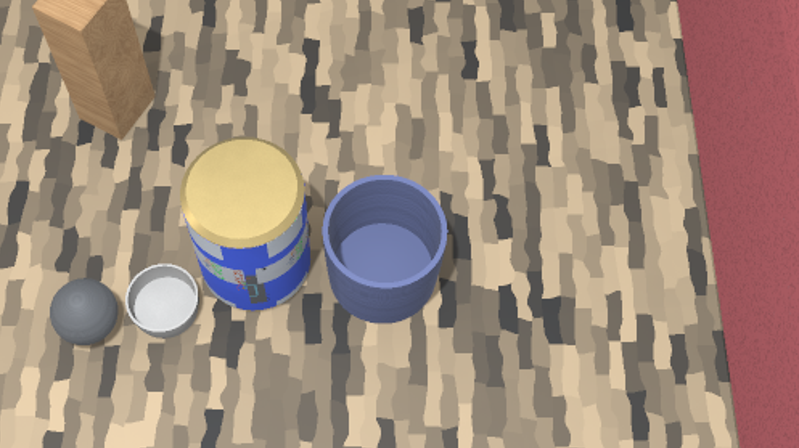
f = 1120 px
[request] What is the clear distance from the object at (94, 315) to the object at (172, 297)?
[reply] 0.5 cm.
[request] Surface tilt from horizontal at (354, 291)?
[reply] 89 degrees.
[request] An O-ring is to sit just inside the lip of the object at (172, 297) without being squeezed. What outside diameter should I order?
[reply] 4.4 cm.
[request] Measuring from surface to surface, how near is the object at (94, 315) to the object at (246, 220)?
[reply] 5.7 cm.
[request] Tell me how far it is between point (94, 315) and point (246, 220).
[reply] 12.8 cm.
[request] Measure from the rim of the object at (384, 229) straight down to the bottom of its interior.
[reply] 6.1 cm.
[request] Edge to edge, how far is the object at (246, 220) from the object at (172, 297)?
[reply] 0.7 cm.
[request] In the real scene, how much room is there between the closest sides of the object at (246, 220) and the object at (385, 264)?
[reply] 1.0 cm.
